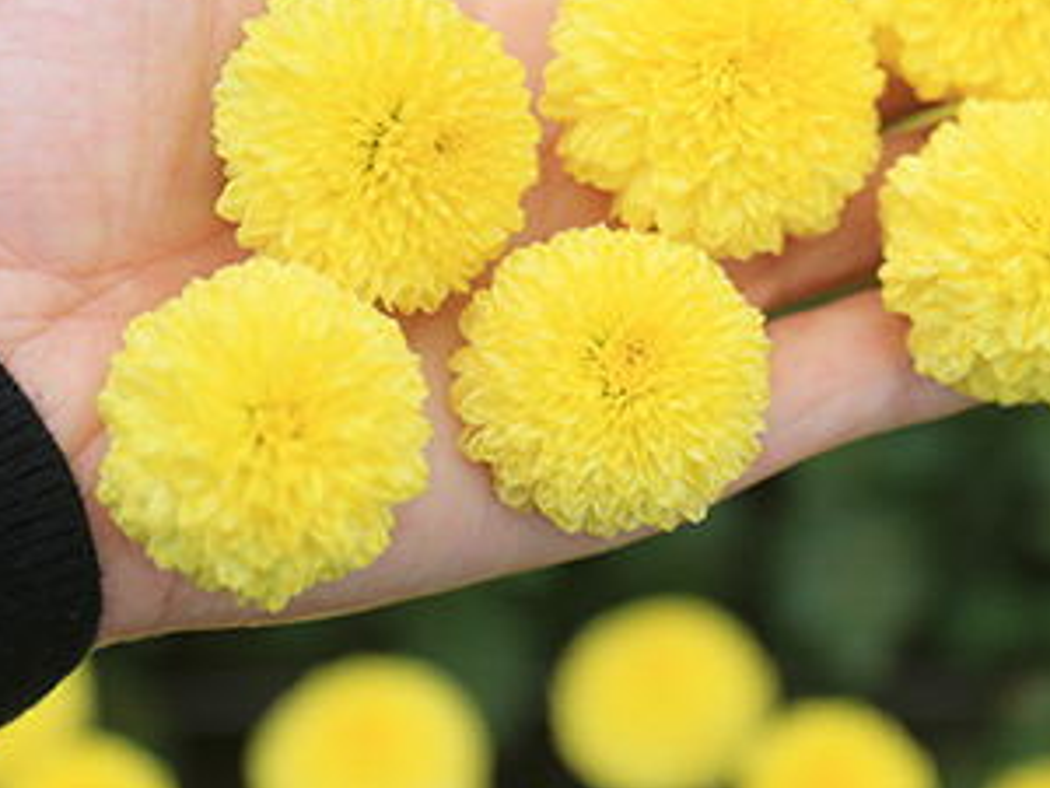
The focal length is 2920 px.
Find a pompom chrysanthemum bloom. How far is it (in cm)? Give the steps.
Location: (264, 432)
Opposite edges: (183, 572), (341, 288)
Size in pixels = √((341 − 183)² + (572 − 288)²) = 325 px
True size ≈ 4.2 cm
Distance from the camera = focal length × true size / size in pixels = 2920 × 4.2 / 325 = 37.7 cm
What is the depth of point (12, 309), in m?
0.398
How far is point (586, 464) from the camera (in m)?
0.390
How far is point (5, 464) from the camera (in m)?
0.384
